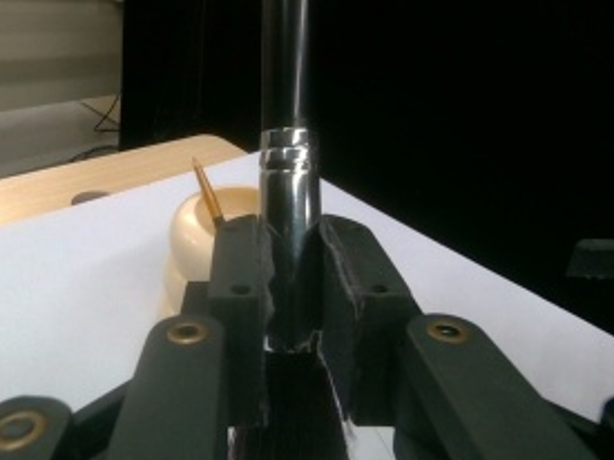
Question: is the camera less than 14 centimeters away from the brush at column 286, row 168
Return a boolean.
Answer: True

Question: distance camera pixel column 387, row 190
Answer: The camera is 110.4 centimeters from pixel column 387, row 190.

Question: How much distance separates the camera from pixel column 548, row 378?
Answer: Depth: 40.9 centimeters.

Question: How far off is pixel column 496, row 414 from whoever took this picture?
Answer: Somewhere near 5.7 centimeters.

Question: please estimate depth for pixel column 427, row 376
Answer: 6.5 centimeters, roughly.

